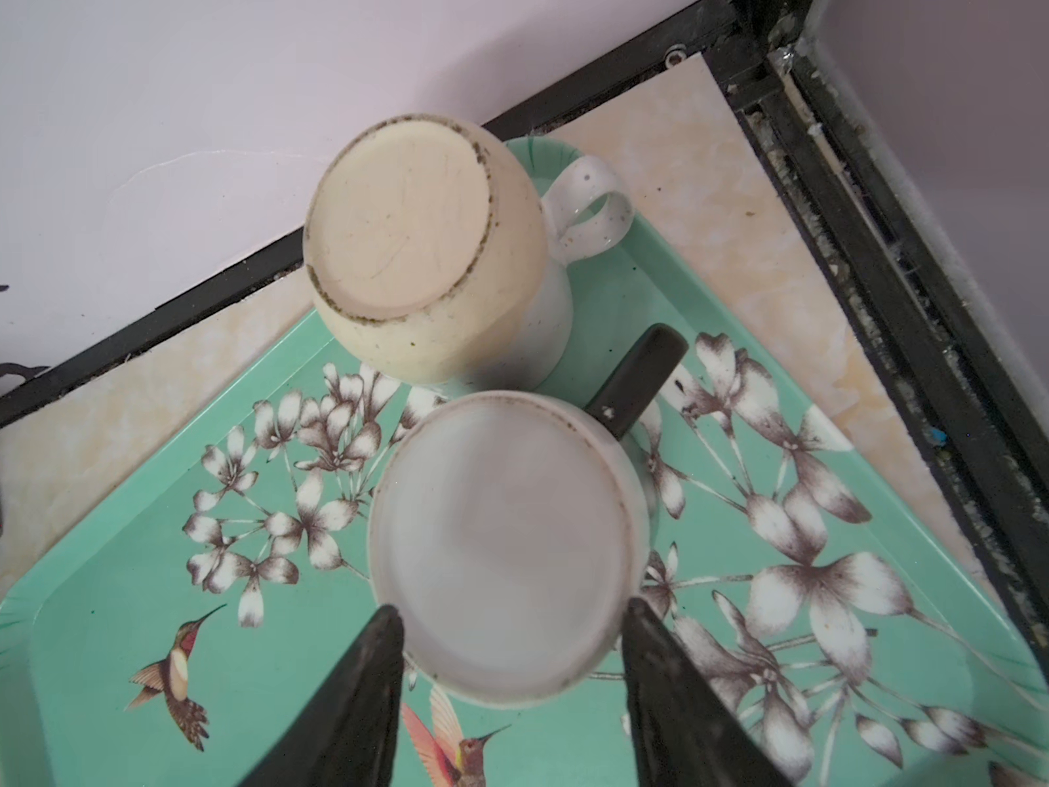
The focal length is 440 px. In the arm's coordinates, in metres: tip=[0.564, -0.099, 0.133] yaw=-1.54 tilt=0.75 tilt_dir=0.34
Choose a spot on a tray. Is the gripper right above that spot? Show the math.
Tray: pixel (922, 703)
Going straight down, the gripper lands at: (511, 616)
Offset right in the image ≈ 0.123 m
Offset up in the image ≈ -0.044 m
Image right, in the arm's axes = (cos(yaw), sin(yaw)) = (cos(-1.54), sin(-1.54)) = (0.031, -1.000)
Image up, in the arm's axes = (-sin(yaw), cos(yaw)) = (1.000, 0.031)
Move = offset right · image right + offset up · image up = 0.123 · (0.031, -1.000) + (-0.044) · (1.000, 0.031) = (-0.040, -0.124) m
New position = tip + move = (0.564, -0.099) + (-0.040, -0.124) = (0.524, -0.223) m
Distance to move = √((-0.040)² + (-0.124)²) = 0.130 m
Lined up (within 0.02 m)? 0.130 ≥ 0.02, so no
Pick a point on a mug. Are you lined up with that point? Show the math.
Mug: pixel (441, 252)
Going straight down, the gripper lands at: (511, 616)
Offset right in the image ≈ -0.022 m
Offset up in the image ≈ 0.091 m
Image right, in the arm's axes = (cos(yaw), sin(yaw)) = (cos(-1.54), sin(-1.54)) = (0.031, -1.000)
Image up, in the arm's axes = (-sin(yaw), cos(yaw)) = (1.000, 0.031)
Move = offset right · image right + offset up · image up = -0.022 · (0.031, -1.000) + 0.091 · (1.000, 0.031) = (0.090, 0.025) m
New position = tip + move = (0.564, -0.099) + (0.090, 0.025) = (0.654, -0.074) m
Distance to move = √(0.090² + 0.025²) = 0.093 m
Lined up (within 0.02 m)? 0.093 ≥ 0.02, so no
